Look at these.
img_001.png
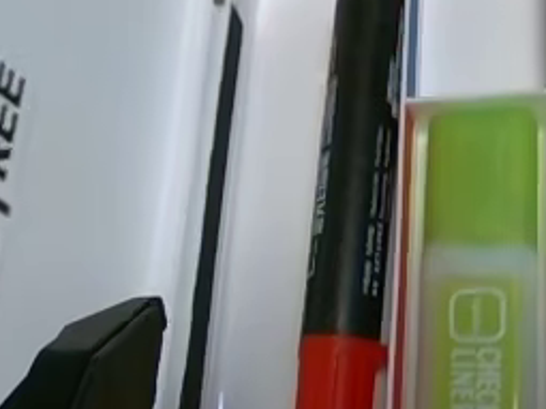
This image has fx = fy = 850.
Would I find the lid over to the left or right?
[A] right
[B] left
A

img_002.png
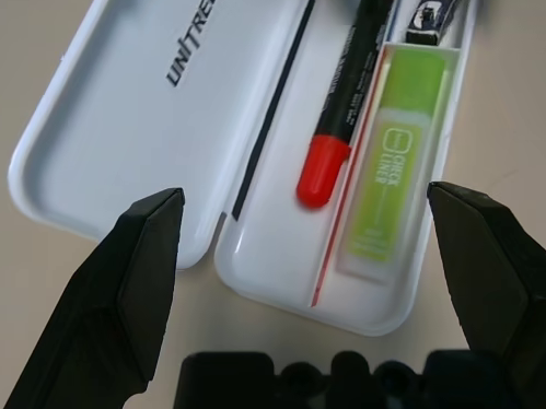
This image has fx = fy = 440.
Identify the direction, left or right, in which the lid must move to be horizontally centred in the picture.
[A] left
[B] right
B

